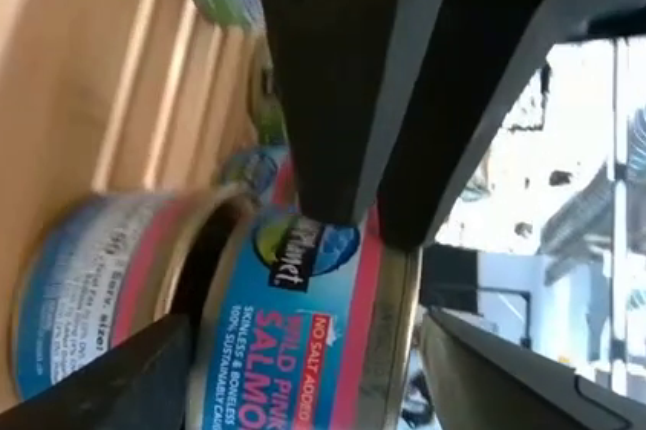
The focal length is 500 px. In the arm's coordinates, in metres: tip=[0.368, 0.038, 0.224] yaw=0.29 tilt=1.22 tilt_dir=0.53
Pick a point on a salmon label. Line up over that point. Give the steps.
Salmon label: pixel (294, 364)
Spot straight below the gripper: (252, 337)
Error right in the image: about 0.003 m
Error up in the image: about -0.006 m
Image right, in the arm's axes = (cos(yaw), sin(yaw)) = (cos(0.29), sin(0.29)) = (0.958, 0.286)
Image up, in the arm's axes = (-sin(yaw), cos(yaw)) = (-0.286, 0.958)
Move = error right * image right + error up * image up = 0.003 * (0.958, 0.286) + (-0.006) * (-0.286, 0.958) = (0.005, -0.005) m
Goal = tip + move = (0.368, 0.038) + (0.005, -0.005) = (0.373, 0.033) m
Length of the move = sqrt(0.005^2 + (-0.005)^2) = 0.007 m
Lined up before moving (within 0.02 m)? 0.007 < 0.02, so yes
